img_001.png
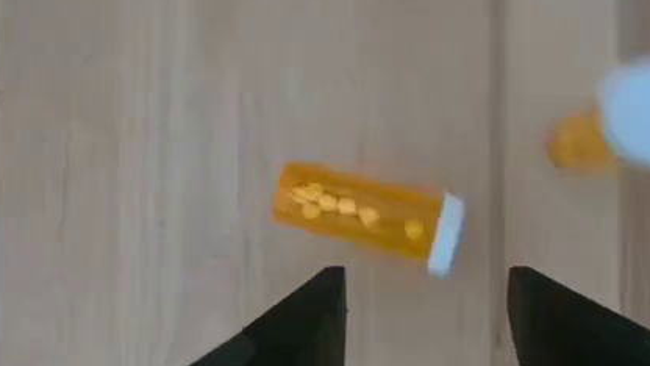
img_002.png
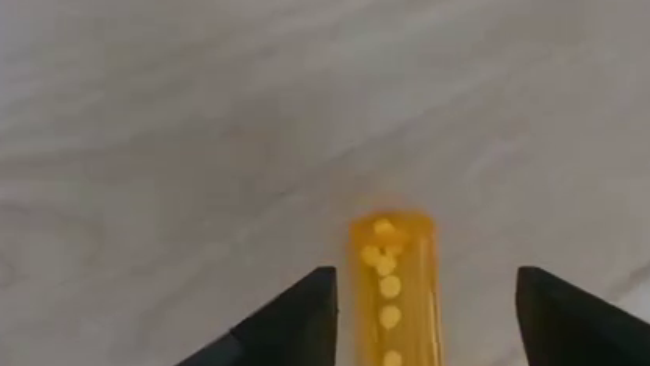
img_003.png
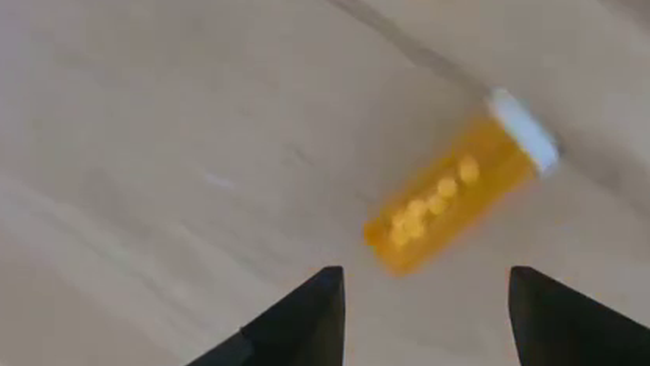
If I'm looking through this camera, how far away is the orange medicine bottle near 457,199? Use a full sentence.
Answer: The depth at the orange medicine bottle near 457,199 is 5.9in.
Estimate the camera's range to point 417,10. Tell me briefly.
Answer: The camera sees point 417,10 at a depth of 6.5in.
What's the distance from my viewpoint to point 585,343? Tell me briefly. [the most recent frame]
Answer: Measured from the camera, point 585,343 is 2.7in away.
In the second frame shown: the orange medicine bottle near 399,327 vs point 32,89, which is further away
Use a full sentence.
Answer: For the orange medicine bottle near 399,327 versus point 32,89, the deeper object is the orange medicine bottle near 399,327.
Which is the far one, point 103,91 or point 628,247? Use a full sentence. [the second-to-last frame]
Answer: Looking at point 103,91 and point 628,247, the one further back is point 628,247.
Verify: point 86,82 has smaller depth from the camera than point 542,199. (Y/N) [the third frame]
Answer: N
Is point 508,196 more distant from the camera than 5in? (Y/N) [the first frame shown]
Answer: Y
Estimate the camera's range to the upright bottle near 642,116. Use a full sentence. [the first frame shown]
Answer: Measured from the camera, the upright bottle near 642,116 is 4.6in away.
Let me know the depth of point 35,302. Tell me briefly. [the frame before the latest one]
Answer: Point 35,302 has a depth from the camera of 4.8in.
